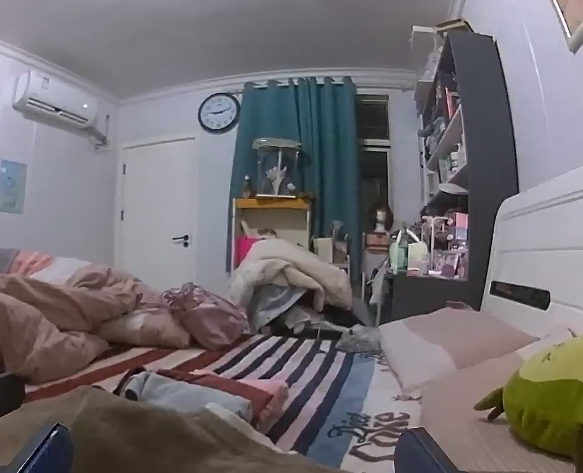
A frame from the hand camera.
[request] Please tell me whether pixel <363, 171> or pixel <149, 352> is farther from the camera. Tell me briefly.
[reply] Measured from the camera, the farther of pixel <363, 171> and pixel <149, 352> is pixel <363, 171>.
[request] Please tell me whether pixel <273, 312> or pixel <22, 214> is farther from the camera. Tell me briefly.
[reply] Measured from the camera, the farther of pixel <273, 312> and pixel <22, 214> is pixel <22, 214>.
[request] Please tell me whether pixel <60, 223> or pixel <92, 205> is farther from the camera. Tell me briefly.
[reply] Measured from the camera, the farther of pixel <60, 223> and pixel <92, 205> is pixel <92, 205>.
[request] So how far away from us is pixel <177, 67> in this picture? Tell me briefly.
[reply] From the viewpoint of this photo, pixel <177, 67> is 10.7 feet away.
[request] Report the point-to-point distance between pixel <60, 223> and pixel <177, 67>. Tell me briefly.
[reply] Straight-line distance, pixel <60, 223> to pixel <177, 67>: 5.9 feet.
